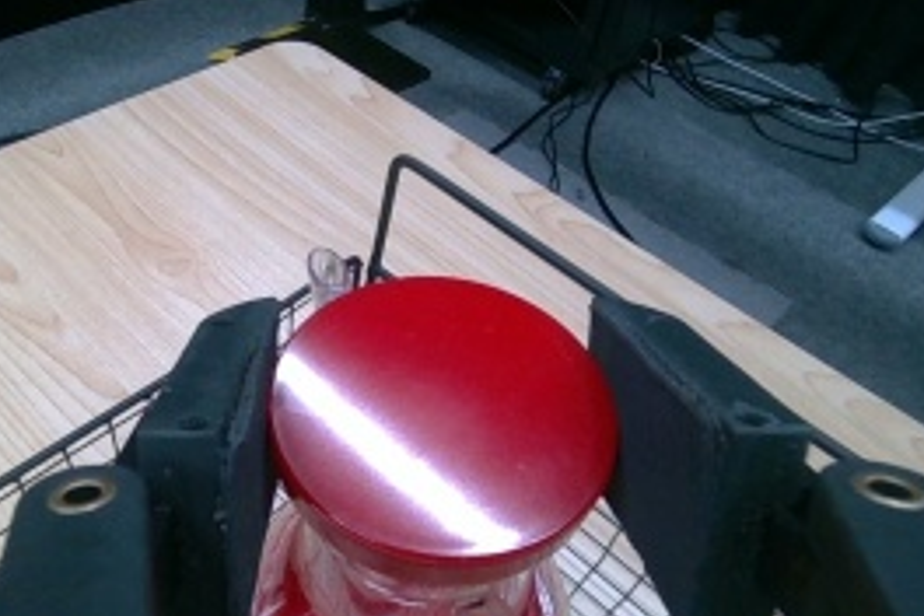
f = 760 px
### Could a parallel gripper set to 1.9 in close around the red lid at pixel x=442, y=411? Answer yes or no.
yes

